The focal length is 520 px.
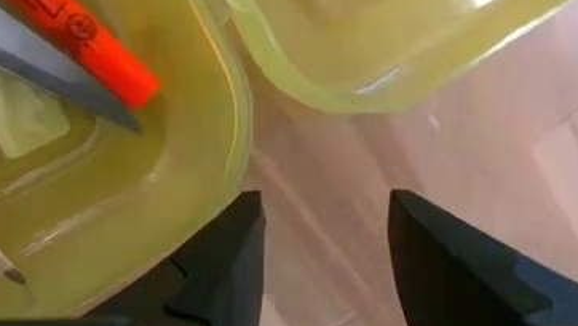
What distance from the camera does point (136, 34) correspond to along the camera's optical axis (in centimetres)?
12.1

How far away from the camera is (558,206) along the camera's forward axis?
6.30 inches

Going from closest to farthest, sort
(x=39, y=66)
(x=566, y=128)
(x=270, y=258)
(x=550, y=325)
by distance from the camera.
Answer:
(x=550, y=325) → (x=39, y=66) → (x=270, y=258) → (x=566, y=128)

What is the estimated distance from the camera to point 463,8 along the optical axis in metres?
0.148

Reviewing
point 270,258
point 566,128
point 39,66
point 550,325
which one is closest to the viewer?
point 550,325

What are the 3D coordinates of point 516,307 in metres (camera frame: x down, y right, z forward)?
(0.017, 0.027, 0.062)

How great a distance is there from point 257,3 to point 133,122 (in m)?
0.044

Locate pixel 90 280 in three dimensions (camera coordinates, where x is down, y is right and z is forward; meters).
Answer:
(0.027, -0.046, 0.121)

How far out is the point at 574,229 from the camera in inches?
6.39

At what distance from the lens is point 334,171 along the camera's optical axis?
139 mm

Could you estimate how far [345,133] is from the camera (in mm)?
139

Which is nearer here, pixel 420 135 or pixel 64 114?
pixel 64 114

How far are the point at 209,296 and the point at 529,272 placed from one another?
42mm

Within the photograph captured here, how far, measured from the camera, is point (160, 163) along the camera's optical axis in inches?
4.90

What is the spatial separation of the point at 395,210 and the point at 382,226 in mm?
44

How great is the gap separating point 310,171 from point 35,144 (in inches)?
2.62

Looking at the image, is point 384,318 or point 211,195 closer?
point 211,195

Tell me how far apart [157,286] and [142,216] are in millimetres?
60

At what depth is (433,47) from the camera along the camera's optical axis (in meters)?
0.146

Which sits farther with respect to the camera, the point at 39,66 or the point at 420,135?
the point at 420,135

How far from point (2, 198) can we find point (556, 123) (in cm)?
15.4

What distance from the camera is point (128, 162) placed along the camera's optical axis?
12.3 centimetres

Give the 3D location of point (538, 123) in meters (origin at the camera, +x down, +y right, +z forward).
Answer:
(-0.012, 0.076, 0.157)
